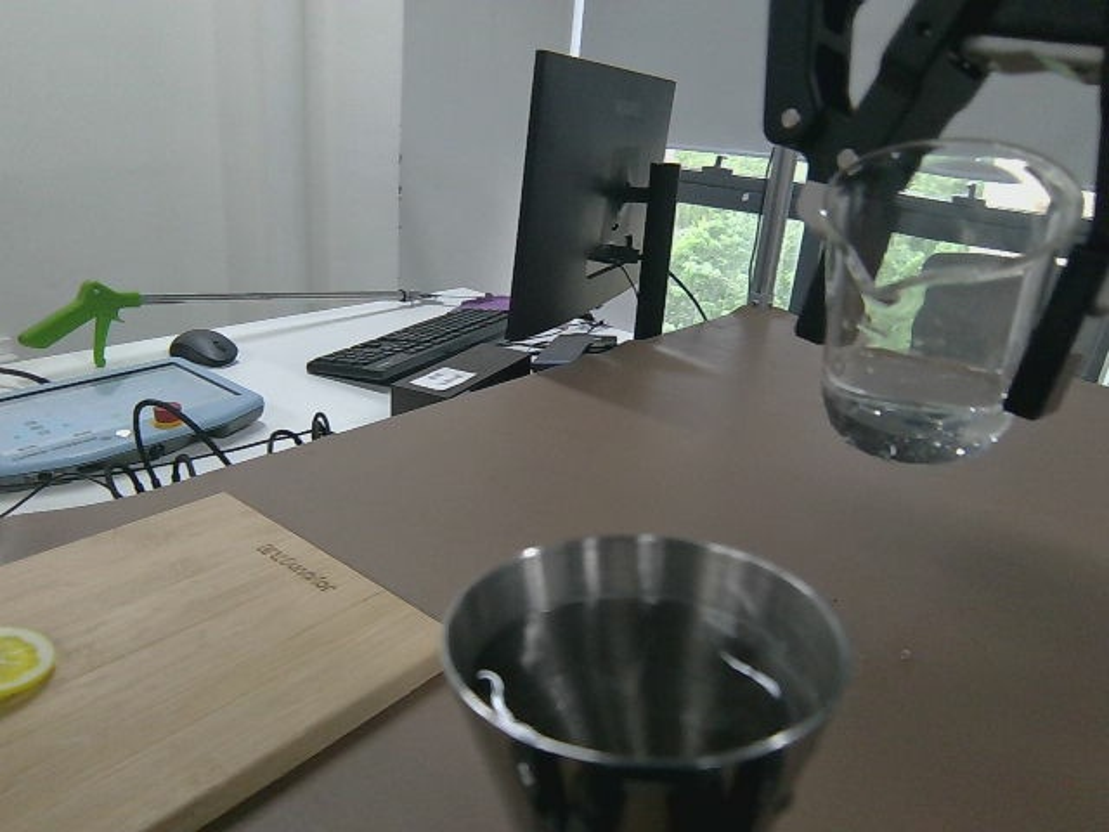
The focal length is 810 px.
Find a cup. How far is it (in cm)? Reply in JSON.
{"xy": [648, 683], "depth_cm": 11.2}
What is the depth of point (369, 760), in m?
0.377
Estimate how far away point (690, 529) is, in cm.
61.4
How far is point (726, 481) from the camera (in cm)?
70.3
